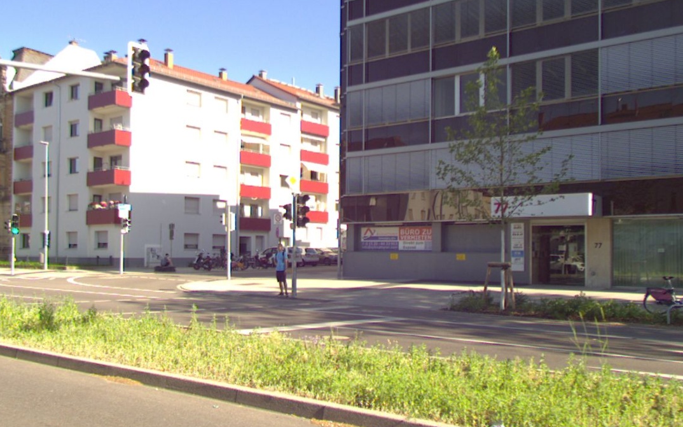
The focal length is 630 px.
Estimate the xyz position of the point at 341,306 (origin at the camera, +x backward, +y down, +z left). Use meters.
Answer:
(-19.46, 2.77, 0.05)

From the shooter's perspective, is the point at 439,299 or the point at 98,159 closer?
the point at 439,299

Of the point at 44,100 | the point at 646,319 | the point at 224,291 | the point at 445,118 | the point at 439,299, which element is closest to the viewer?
the point at 646,319

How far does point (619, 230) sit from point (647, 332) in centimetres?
1303

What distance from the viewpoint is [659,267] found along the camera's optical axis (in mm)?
25390

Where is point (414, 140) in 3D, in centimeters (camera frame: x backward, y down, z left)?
(-3037, -333, -338)

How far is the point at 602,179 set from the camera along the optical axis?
1008 inches

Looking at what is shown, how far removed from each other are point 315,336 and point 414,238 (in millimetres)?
20678

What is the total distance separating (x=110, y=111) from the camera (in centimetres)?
4469

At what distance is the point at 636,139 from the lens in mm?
25053

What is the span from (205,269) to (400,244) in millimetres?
15989

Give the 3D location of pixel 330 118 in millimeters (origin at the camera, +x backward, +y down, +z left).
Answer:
(-63002, -9062, 1241)

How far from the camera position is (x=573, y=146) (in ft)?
86.1

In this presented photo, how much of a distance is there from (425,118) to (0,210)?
39.5 metres

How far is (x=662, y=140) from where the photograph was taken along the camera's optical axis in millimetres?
24544

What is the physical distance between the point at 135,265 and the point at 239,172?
42.0 feet

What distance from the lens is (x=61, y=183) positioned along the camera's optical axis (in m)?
47.2

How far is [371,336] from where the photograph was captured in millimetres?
11162

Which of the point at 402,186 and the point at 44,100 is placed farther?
the point at 44,100

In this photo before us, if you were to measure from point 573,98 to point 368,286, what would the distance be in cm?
1114

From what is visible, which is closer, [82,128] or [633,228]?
[633,228]

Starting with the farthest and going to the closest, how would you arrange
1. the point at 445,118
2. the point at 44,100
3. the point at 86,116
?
the point at 44,100 > the point at 86,116 > the point at 445,118

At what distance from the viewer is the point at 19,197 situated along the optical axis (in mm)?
51122
